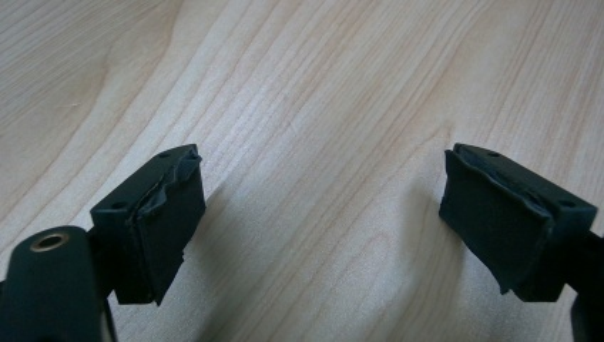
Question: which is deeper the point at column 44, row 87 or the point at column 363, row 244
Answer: the point at column 44, row 87

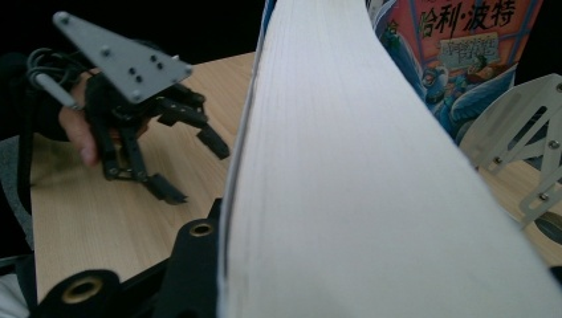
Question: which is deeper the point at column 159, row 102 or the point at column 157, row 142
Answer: the point at column 157, row 142

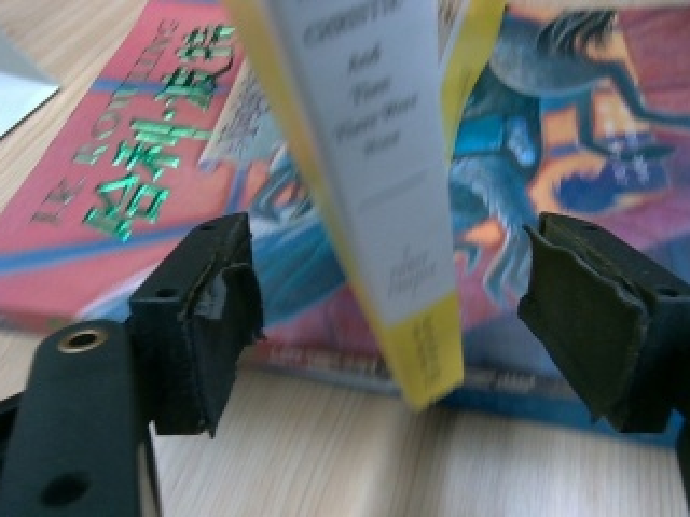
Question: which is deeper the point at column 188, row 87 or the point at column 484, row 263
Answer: the point at column 188, row 87

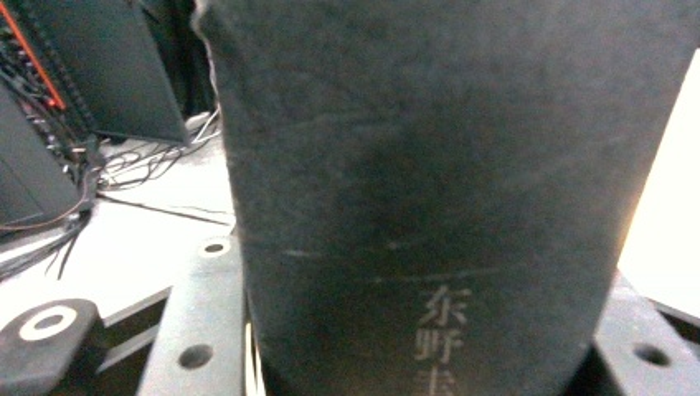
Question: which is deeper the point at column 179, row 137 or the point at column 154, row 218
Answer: the point at column 179, row 137

